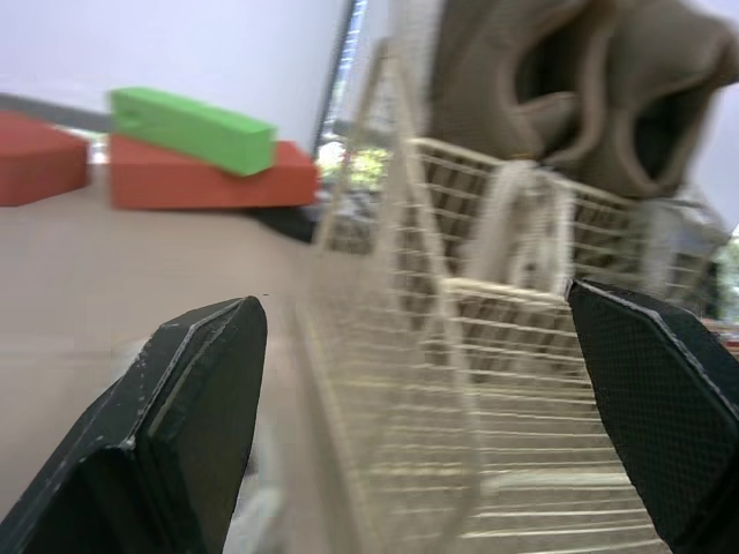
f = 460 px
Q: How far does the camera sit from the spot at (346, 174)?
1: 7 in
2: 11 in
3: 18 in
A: 2
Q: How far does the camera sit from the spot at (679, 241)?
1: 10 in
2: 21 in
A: 1
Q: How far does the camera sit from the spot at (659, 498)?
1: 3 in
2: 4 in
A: 1
